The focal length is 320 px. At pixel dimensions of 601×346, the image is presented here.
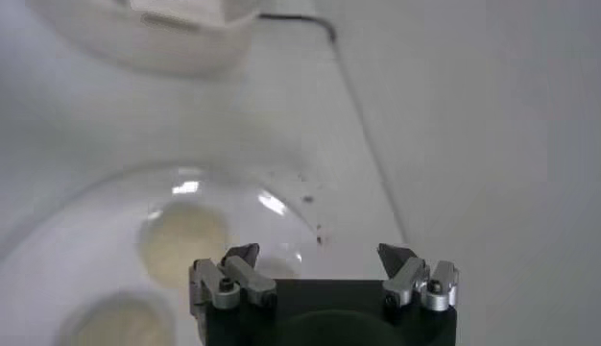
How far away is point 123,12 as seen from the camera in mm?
365

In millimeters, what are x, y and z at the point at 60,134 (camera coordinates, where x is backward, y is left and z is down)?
(-310, 236, -38)

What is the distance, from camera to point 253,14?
0.379 metres

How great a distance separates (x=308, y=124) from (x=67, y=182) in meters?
0.270

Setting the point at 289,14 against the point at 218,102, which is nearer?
the point at 218,102

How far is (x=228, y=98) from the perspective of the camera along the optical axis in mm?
382

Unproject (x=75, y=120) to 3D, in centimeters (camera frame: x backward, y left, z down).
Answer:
(-31.8, 22.7, -5.3)

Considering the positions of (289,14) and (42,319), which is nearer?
(42,319)

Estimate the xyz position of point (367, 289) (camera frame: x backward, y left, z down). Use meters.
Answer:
(-0.158, -0.034, 0.059)

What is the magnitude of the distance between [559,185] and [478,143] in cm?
10.6

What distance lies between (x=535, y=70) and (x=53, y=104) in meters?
0.505

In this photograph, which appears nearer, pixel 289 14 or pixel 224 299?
pixel 224 299

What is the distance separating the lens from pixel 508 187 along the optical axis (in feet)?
1.196

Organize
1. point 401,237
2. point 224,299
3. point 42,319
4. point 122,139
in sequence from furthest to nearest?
point 401,237, point 122,139, point 42,319, point 224,299

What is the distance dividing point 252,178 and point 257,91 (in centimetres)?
11.3

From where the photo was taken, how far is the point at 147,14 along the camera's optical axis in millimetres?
372

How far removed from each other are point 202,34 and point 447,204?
15.79 inches

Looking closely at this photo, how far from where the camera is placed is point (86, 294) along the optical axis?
283 mm

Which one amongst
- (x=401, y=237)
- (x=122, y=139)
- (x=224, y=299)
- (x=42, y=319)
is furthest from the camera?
(x=401, y=237)

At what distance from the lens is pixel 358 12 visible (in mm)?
495

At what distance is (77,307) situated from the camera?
27.8cm

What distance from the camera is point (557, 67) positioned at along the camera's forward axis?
31.7 centimetres

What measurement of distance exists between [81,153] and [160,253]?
126 mm
